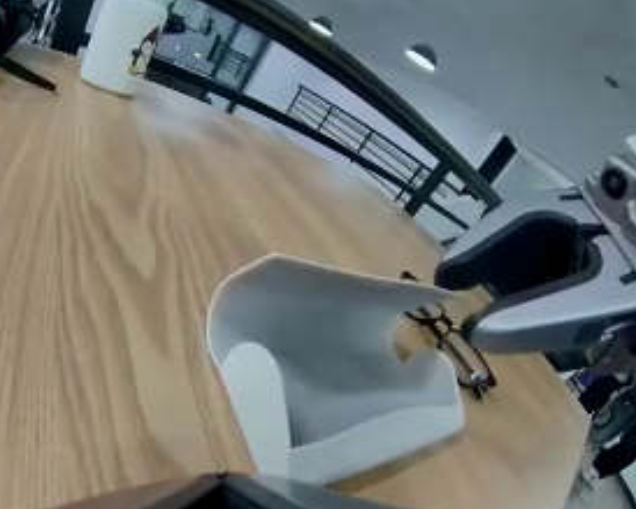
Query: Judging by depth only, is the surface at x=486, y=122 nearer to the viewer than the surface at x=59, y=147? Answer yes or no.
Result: no
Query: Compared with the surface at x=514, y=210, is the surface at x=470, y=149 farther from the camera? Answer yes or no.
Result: yes
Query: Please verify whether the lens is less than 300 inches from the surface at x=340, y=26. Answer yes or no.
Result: yes
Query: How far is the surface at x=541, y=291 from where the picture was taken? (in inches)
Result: ~7.3 inches
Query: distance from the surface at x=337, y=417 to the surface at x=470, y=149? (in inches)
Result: ~262.5 inches
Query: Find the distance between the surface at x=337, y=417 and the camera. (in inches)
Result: ~6.4 inches
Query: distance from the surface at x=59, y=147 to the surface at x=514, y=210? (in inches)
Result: ~12.7 inches
